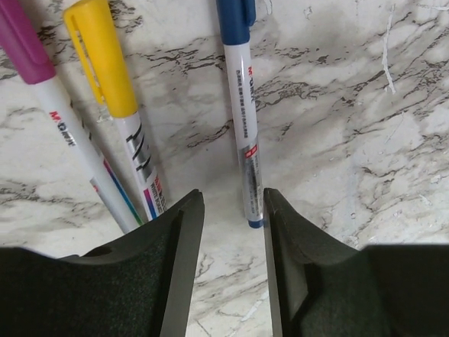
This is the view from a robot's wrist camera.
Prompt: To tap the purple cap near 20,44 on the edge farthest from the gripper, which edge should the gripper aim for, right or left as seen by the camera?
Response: left

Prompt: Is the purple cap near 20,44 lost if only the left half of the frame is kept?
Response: no

